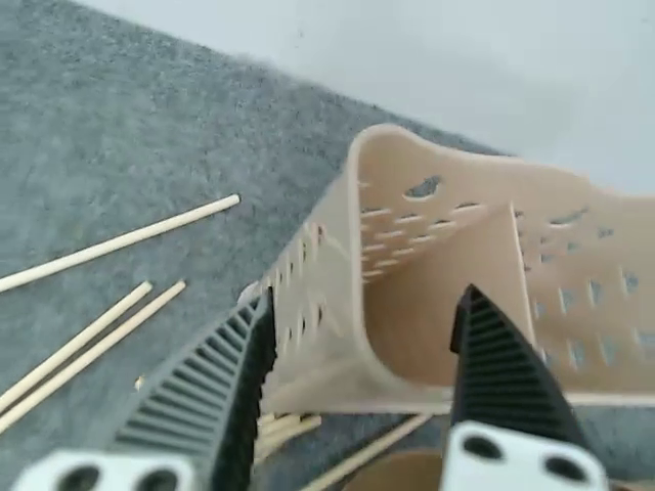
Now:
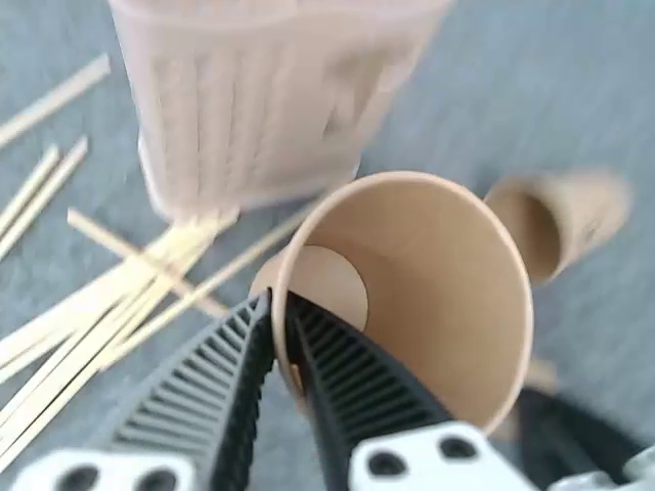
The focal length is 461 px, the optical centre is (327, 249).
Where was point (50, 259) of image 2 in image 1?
[95, 413]
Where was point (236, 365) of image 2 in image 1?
on the gripper
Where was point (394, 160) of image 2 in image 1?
hidden
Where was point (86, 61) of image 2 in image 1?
[217, 188]
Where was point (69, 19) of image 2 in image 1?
[215, 132]
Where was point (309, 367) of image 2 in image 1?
on the gripper
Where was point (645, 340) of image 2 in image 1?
out of view
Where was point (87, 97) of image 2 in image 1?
[204, 230]
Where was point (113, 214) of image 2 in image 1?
hidden
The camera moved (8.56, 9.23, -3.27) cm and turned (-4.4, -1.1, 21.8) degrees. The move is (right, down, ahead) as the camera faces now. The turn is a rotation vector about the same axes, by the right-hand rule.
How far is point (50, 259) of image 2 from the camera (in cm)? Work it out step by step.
In image 1: (95, 413)
Lens distortion: small
Corrected for the turn = (95, 413) rotated by (4.4, 1.1, -21.8) degrees = (180, 443)
Disparity in y = 443 - 259 = 184 px
Pixels from centre = 443 - 249 = 194 px
Depth = (focal length * move down - pixels from centre * move ahead) / disparity = (461 * 9.23 - 194 * (-3.27)) / 184 = (4255.03 - (-634.38)) / 184 = 4889.41 / 184 = 26.6 cm
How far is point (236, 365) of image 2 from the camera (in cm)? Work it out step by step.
In image 1: it moves with the camera, so can't triangulate
Depth ~ 10.1 cm
